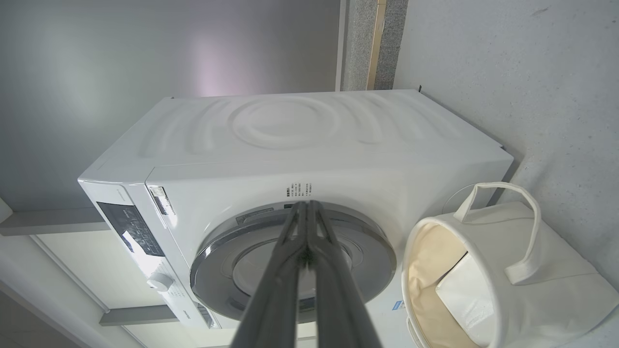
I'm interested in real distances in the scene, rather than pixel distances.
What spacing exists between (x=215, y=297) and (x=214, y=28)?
109.1cm

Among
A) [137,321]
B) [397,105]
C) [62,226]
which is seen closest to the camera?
[397,105]

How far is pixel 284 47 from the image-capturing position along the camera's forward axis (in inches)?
44.55

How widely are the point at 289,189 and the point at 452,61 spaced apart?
58.7cm

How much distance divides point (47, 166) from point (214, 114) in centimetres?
138.5

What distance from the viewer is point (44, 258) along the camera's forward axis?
1.483 metres

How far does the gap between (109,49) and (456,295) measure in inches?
62.06

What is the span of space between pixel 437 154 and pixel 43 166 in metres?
1.912

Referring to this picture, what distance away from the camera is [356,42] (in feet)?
3.313

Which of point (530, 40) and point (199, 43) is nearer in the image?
point (530, 40)

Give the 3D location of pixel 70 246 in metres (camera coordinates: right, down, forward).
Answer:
(-1.535, 0.478, 1.466)

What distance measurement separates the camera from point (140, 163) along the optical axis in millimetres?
438

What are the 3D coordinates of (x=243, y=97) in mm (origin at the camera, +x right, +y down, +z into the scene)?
(-195, -225, 711)

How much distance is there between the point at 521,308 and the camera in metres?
0.300

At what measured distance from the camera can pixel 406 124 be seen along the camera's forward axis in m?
0.574

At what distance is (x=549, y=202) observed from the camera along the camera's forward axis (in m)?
0.418

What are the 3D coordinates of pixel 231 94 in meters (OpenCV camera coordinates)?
(-0.391, -0.403, 1.209)

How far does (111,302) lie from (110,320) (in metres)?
0.173

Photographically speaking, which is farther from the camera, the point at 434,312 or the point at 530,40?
the point at 434,312

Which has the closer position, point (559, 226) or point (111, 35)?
point (559, 226)

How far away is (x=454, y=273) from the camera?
54.3 centimetres

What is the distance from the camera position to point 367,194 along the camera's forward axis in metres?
0.459

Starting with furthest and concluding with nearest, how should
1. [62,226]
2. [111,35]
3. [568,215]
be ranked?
[62,226] > [111,35] > [568,215]
